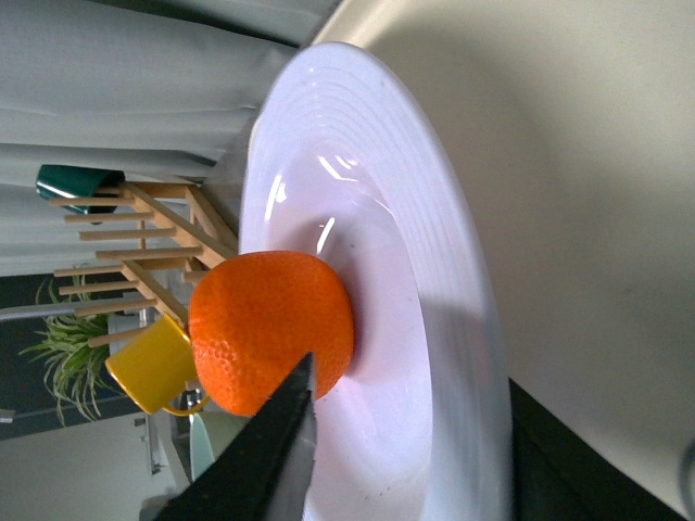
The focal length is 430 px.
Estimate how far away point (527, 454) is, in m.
0.08
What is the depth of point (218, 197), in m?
0.46
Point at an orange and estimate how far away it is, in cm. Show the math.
Position in the image: (266, 308)
Edges: (193, 348), (350, 309)
Span in pixels = √((350 − 193)² + (348 − 309)²) = 162 px
Physical span ≈ 6.6 cm
Depth = focal length × physical span / span in pixels = 430 × 6.6 / 162 = 17.5 cm
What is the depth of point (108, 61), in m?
0.24
